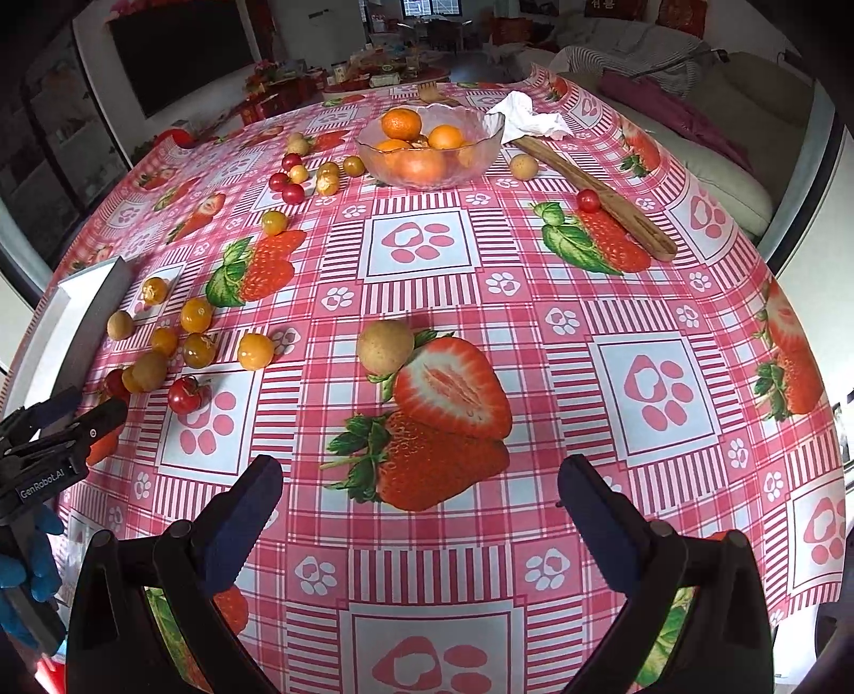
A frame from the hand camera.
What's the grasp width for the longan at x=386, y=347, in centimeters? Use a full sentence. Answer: The real-world width of the longan at x=386, y=347 is close to 2.8 cm.
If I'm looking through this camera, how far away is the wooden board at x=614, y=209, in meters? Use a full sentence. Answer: In camera coordinates, the wooden board at x=614, y=209 has a depth of 0.203 m.
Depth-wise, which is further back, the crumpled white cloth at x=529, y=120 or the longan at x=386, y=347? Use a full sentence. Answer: Of the pair the crumpled white cloth at x=529, y=120 and the longan at x=386, y=347, the one farther out is the crumpled white cloth.
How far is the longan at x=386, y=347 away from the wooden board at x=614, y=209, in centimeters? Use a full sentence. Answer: A straight line from the longan at x=386, y=347 to the wooden board at x=614, y=209 would be 21.0 cm long.
